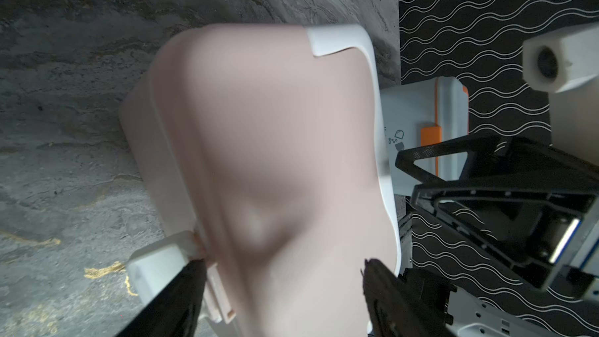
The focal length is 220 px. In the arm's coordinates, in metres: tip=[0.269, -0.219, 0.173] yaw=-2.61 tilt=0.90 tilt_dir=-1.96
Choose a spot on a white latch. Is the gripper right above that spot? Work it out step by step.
White latch: at (156, 269)
Going straight down, the gripper lands at: (269, 265)
Offset right in the image ~ -0.037 m
Offset up in the image ~ -0.003 m
Image right, in the arm's axes = (cos(yaw), sin(yaw)) = (cos(-2.61), sin(-2.61)) = (-0.862, -0.507)
Image up, in the arm's axes = (-sin(yaw), cos(yaw)) = (0.507, -0.862)
Move = offset right * image right + offset up * image up = -0.037 * (-0.862, -0.507) + (-0.003) * (0.507, -0.862) = (0.030, 0.021) m
Goal = tip + move = (0.269, -0.219) + (0.030, 0.021) = (0.299, -0.198) m
Length of the move = sqrt(0.030**2 + 0.021**2) = 0.037 m
Lined up (within 0.02 m)? 0.037 >= 0.02, so no
